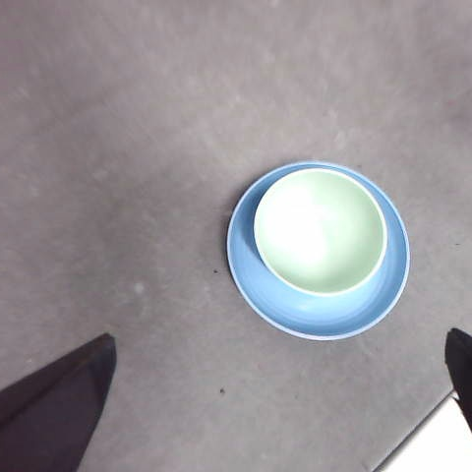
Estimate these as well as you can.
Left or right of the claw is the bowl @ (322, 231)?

right

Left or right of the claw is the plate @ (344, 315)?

right

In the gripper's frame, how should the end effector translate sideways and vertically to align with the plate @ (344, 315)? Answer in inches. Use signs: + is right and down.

(2.5, 6.8)

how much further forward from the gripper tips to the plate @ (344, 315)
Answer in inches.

12.2

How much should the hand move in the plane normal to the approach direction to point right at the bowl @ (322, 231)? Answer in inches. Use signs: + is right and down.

(1.7, 3.9)

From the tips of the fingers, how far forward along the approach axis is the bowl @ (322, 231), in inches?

14.4

